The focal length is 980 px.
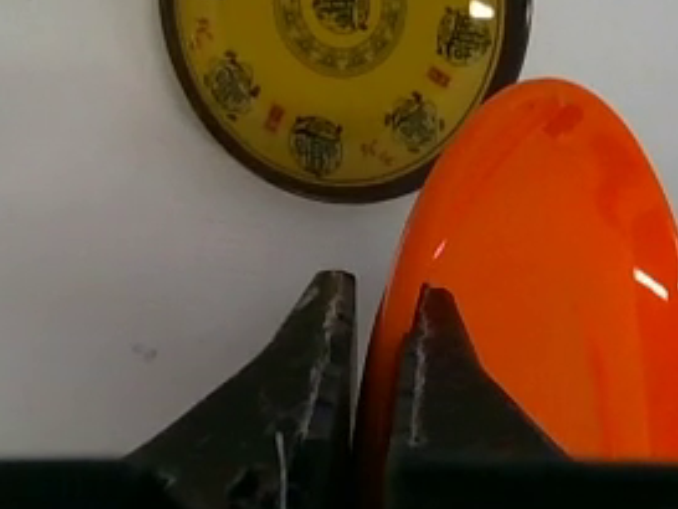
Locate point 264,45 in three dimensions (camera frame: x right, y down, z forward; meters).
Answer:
(-0.026, -0.075, 0.349)

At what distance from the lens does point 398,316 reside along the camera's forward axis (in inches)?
4.93

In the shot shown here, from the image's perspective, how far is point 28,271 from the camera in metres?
0.329

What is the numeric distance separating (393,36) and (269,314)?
0.116 meters

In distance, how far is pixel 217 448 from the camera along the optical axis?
8.4 centimetres

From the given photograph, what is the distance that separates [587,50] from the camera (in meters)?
0.421

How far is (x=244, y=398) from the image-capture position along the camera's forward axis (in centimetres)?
9.8

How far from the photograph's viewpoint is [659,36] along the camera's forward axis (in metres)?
0.439

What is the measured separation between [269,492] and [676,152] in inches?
16.76

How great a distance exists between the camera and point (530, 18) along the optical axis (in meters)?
0.385

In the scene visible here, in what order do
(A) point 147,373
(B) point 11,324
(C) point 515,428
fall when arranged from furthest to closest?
1. (A) point 147,373
2. (B) point 11,324
3. (C) point 515,428

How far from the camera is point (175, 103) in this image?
0.340 metres

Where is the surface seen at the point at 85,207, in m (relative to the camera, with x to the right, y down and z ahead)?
(-0.084, -0.016, 0.334)

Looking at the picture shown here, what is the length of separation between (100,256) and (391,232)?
11.4 centimetres

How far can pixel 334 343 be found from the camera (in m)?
0.114

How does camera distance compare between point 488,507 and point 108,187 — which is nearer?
point 488,507

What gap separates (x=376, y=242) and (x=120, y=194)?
10.3cm

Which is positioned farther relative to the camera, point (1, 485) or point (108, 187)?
point (108, 187)

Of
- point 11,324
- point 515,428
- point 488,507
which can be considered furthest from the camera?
point 11,324

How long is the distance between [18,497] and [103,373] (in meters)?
0.321

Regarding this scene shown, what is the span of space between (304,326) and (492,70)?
0.285 m

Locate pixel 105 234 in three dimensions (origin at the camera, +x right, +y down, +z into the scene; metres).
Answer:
(-0.078, -0.007, 0.338)

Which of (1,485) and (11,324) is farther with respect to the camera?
(11,324)
